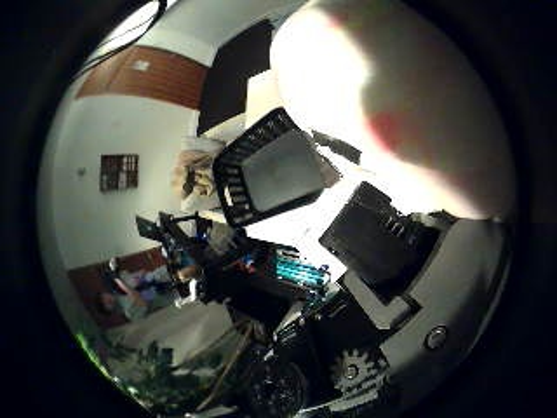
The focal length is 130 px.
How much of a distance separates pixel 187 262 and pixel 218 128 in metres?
1.105

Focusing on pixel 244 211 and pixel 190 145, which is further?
pixel 190 145

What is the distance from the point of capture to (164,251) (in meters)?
1.012

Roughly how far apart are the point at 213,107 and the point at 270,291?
3.082 m

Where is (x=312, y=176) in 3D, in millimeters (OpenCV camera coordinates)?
(122, -96, 422)

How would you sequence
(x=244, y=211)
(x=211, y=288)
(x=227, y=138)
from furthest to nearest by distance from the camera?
(x=227, y=138) > (x=211, y=288) > (x=244, y=211)

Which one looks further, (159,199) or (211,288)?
(159,199)

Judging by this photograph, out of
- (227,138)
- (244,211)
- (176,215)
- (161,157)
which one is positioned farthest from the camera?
(176,215)

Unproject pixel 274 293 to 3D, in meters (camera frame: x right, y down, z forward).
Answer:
(-0.021, 1.138, 1.498)

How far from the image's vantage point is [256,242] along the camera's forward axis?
1.207 m

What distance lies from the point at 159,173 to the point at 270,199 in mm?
2360

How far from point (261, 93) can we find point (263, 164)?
351 mm

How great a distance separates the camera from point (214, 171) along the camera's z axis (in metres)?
0.478

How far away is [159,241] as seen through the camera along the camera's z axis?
2.579ft

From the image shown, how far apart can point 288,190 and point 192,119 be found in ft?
9.285

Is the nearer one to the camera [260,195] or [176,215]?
[260,195]

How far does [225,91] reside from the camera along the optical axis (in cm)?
166.2

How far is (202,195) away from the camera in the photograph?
3.300 feet

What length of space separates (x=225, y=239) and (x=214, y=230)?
18.3 cm

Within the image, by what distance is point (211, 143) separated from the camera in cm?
102.1

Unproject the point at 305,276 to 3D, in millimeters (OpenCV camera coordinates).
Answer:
(133, 315, 535)

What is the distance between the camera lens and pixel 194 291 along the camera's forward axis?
67.6 cm

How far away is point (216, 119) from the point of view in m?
1.813
